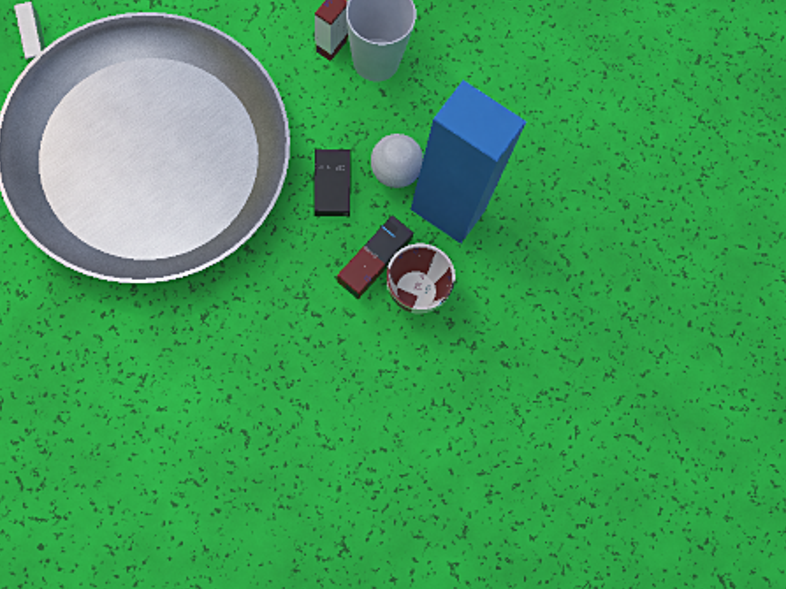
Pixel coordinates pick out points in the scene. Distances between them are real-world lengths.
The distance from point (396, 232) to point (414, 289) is 4.7 centimetres.
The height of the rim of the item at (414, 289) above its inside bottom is 3.8 centimetres.
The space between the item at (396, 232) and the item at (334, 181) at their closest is 2.8 centimetres.
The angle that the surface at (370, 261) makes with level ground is 1°.
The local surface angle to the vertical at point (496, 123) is 90°.
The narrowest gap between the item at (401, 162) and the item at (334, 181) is 1.8 centimetres.
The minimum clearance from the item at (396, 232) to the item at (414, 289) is 0.7 centimetres.
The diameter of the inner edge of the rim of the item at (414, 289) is 4.9 centimetres.
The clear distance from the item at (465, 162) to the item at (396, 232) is 1.9 centimetres.
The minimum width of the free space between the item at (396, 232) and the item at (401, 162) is 2.4 centimetres.
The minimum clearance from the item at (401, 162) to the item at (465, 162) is 0.8 centimetres.
